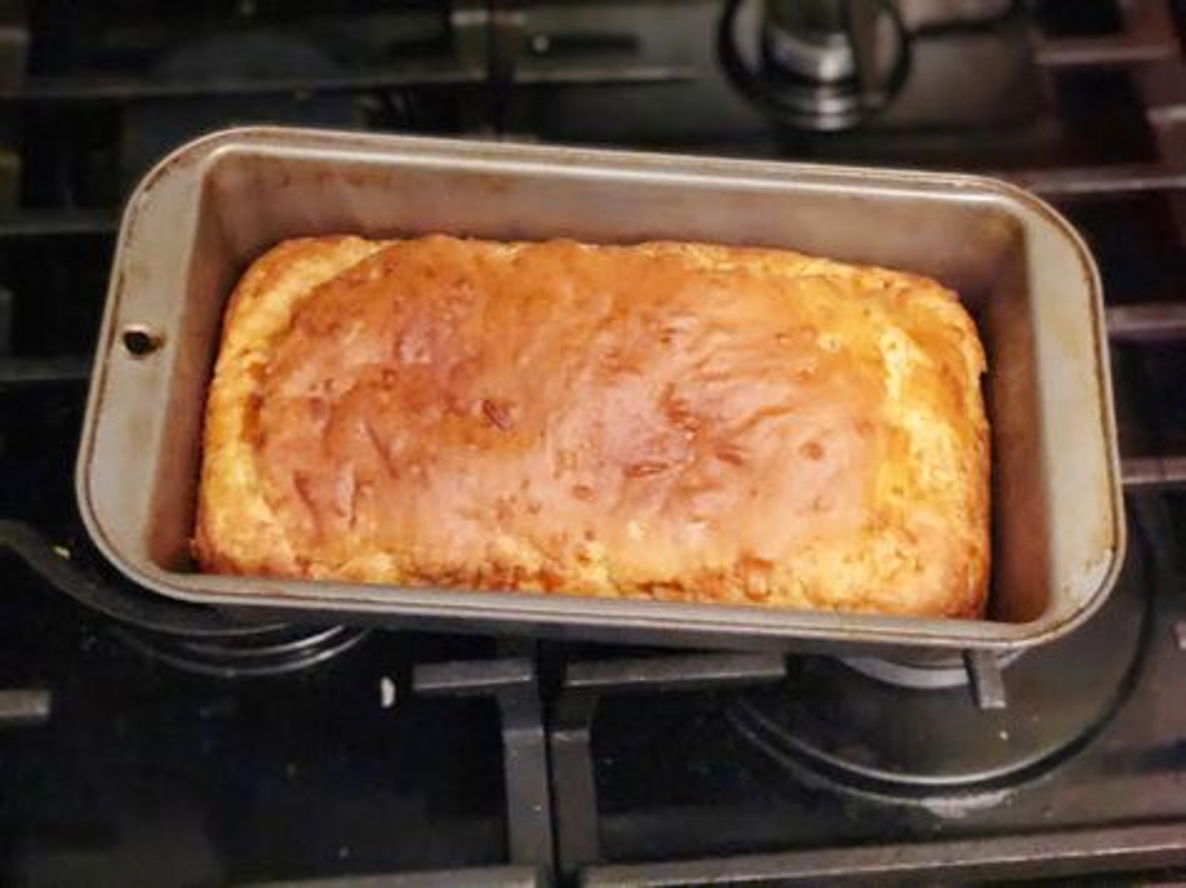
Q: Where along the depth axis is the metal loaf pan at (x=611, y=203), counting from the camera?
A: about 69.9 cm
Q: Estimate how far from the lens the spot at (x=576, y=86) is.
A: about 80.6 cm
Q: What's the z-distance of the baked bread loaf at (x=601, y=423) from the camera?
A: about 66.5 cm
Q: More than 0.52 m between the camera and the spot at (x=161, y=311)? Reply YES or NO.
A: YES
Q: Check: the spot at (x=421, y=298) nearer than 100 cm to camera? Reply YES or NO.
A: YES
